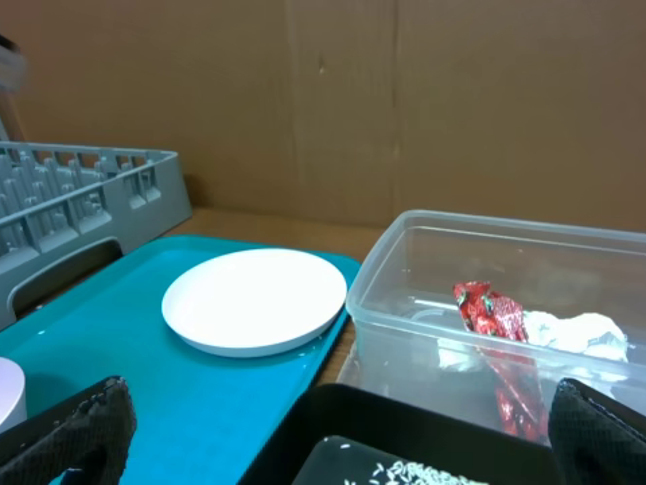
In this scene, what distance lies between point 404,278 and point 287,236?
246 mm

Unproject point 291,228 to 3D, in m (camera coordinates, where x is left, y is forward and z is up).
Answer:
(0.046, 0.661, 0.021)

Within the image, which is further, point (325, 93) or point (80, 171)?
point (80, 171)

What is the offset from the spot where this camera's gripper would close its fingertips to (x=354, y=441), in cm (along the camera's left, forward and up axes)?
(-1.9, 21.0, -10.5)

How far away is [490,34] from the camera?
49.5cm

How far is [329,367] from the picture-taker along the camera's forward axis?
38.0cm

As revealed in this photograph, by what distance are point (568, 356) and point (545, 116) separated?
37.7cm

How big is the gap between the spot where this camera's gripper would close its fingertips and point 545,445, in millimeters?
216

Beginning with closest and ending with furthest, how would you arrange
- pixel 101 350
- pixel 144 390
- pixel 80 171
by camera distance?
1. pixel 144 390
2. pixel 101 350
3. pixel 80 171

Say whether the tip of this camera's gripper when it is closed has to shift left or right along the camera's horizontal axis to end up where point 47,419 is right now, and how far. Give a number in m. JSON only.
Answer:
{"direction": "left", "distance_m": 0.049}

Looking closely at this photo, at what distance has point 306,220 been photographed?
68.7cm

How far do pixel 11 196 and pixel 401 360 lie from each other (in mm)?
709

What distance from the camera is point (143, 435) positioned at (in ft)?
1.052

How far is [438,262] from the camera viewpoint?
43.0cm

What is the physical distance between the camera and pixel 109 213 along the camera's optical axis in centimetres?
56.7

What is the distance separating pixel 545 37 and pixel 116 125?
2.185 feet

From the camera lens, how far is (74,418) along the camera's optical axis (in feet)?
0.252

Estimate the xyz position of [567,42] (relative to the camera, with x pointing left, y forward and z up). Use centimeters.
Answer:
(-27.2, 47.1, 22.3)

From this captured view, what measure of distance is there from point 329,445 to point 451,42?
1.506 feet

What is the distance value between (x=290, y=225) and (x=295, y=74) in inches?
8.56

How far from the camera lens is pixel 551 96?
499 millimetres

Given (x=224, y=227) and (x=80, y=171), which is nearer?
(x=224, y=227)

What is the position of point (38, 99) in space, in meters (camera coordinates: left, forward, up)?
(0.511, 0.798, 0.258)

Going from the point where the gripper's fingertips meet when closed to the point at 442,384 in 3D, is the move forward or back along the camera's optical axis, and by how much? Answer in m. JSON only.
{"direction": "forward", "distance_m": 0.181}

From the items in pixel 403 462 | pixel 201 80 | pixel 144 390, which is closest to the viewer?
pixel 403 462

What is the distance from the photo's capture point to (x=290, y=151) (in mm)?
654

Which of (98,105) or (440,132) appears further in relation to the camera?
(98,105)
